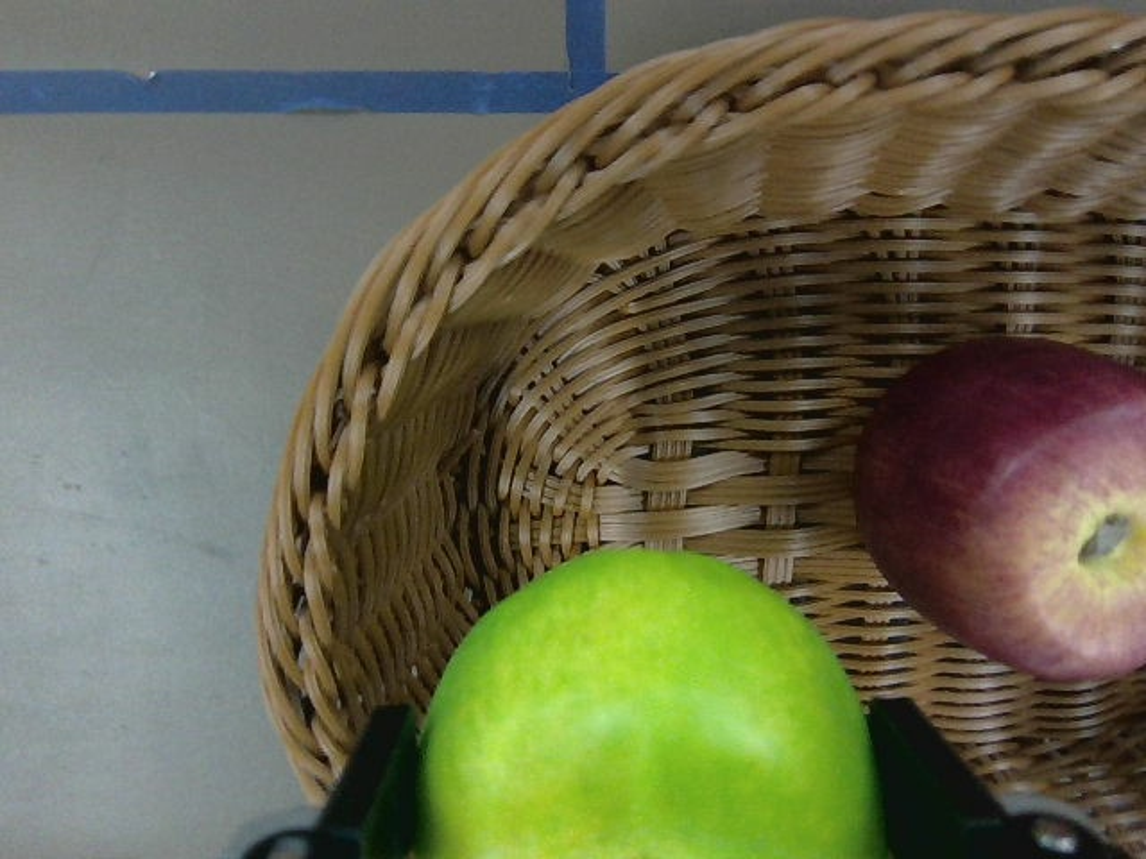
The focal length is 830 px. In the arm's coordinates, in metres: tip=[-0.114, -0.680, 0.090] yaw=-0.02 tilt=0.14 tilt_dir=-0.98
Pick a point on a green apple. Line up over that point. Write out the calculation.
Green apple: pixel (625, 663)
Where the gripper would land: (594, 562)
Error right in the picture ≈ -0.006 m, after correcting for the viewing angle (in raw pixels, the point is right of the landing spot)
Error up in the picture ≈ 0.028 m, after correcting for the viewing angle (in raw pixels, the point is below the landing spot)
Picture right, in the arm's axes = (cos(yaw), sin(yaw)) = (cos(-0.02), sin(-0.02)) = (1.000, -0.020)
Picture up, in the arm's axes = (-sin(yaw), cos(yaw)) = (0.020, 1.000)
Move = error right × picture right + error up × picture up = -0.006 × (1.000, -0.020) + 0.028 × (0.020, 1.000) = (-0.005, 0.028) m
Target = tip + move = (-0.114, -0.680) + (-0.005, 0.028) = (-0.119, -0.652) m
Length of the move = √((-0.005)² + 0.028²) = 0.028 m
Already lined up (within 0.02 m)? 0.028 ≥ 0.02, so no
